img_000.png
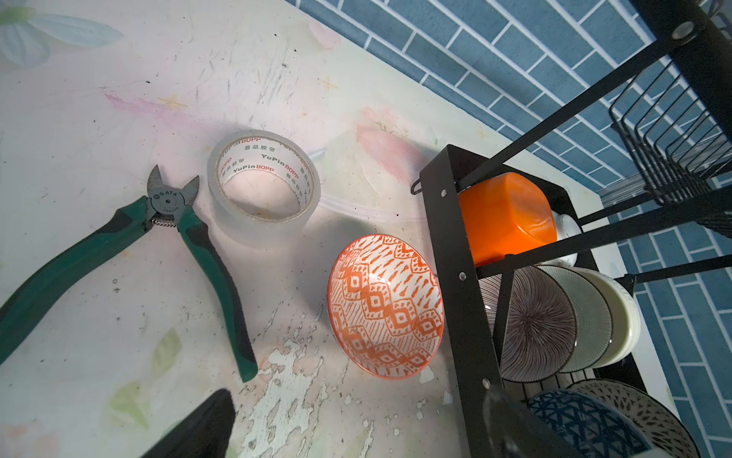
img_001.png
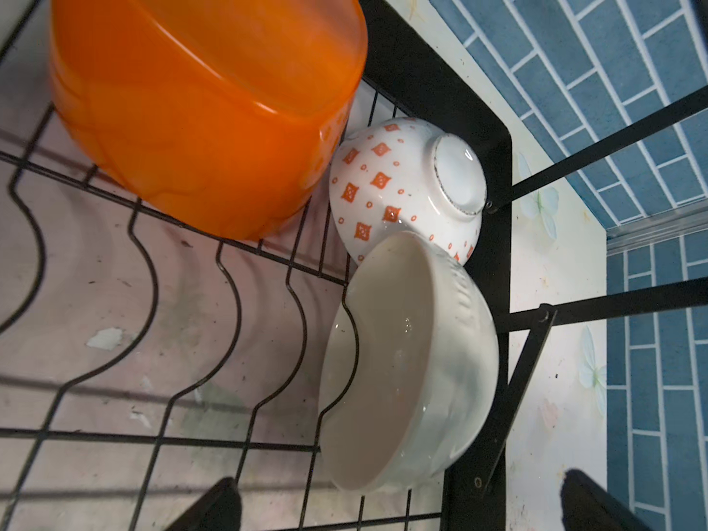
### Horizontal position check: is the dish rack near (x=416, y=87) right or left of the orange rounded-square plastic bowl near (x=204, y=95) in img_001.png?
right

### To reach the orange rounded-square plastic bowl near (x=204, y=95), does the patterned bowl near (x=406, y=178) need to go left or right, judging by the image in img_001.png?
left

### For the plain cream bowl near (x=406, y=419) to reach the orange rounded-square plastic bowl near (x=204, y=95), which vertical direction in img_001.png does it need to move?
up

